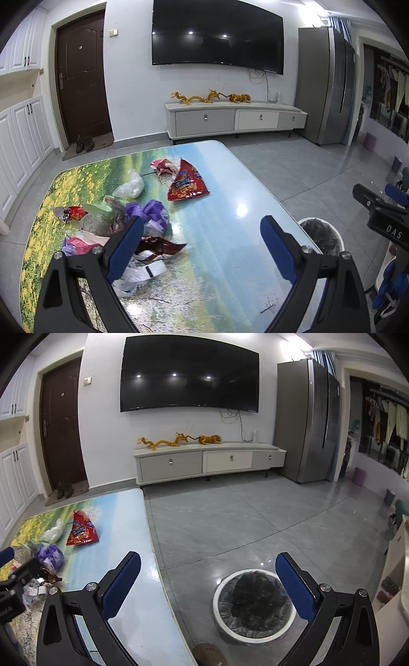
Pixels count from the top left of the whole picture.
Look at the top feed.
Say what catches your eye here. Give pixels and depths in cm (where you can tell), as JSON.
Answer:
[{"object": "TV cabinet", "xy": [235, 122], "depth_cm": 148.6}, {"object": "brown wrapper", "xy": [158, 247], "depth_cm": 19.1}, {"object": "purple bag", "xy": [153, 214], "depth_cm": 22.1}, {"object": "wall TV", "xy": [217, 39], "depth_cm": 112.6}, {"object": "red snack bag", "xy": [186, 185], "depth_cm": 30.5}, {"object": "clear plastic bag", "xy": [129, 188]}]

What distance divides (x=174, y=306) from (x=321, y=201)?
115.7 centimetres

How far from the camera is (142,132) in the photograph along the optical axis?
155.3 centimetres

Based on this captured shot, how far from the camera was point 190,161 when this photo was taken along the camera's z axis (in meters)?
0.411

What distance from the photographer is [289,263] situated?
0.063 metres

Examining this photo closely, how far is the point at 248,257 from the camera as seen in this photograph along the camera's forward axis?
0.199m

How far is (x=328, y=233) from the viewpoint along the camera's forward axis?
0.410 metres

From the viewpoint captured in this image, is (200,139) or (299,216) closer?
(299,216)

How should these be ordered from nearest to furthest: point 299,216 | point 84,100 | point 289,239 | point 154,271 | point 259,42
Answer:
point 289,239 → point 154,271 → point 299,216 → point 259,42 → point 84,100

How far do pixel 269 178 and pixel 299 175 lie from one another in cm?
32.0

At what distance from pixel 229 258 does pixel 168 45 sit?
1.571 m

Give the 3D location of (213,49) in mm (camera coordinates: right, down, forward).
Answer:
(102, -1203, 1190)

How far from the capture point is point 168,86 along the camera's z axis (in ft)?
4.462

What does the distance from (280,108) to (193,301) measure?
192.0 cm

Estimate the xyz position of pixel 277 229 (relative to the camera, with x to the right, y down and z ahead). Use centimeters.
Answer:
(4.7, 3.5, 8.5)

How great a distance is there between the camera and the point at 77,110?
1567 millimetres

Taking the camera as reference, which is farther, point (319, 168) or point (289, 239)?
point (319, 168)

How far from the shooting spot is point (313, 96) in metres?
1.525
